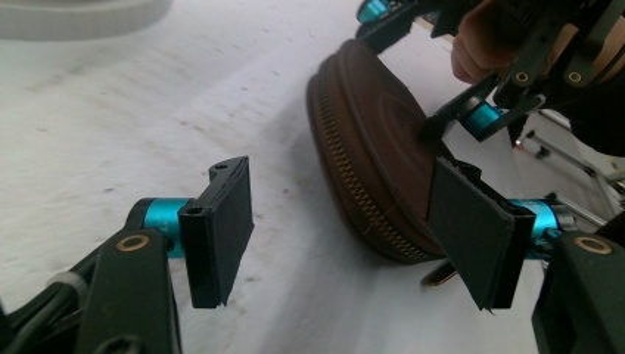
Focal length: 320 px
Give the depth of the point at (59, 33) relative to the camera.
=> Measured from the camera, the point at (59, 33) is 154 millimetres away.
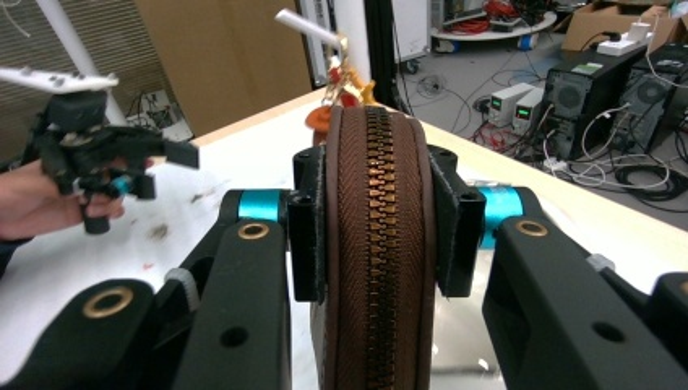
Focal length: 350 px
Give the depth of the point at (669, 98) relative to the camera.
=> Measured from the camera, the point at (669, 98) is 1245 millimetres away.
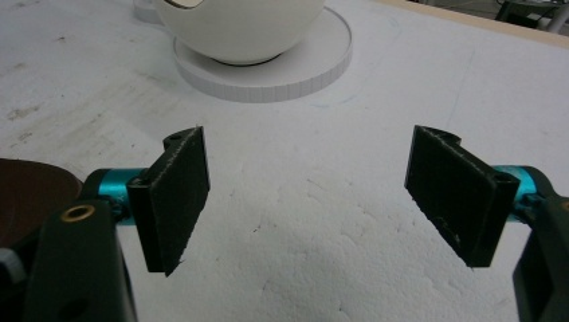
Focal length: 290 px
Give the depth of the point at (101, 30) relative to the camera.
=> Measured from the camera, the point at (101, 30) is 308 millimetres away.
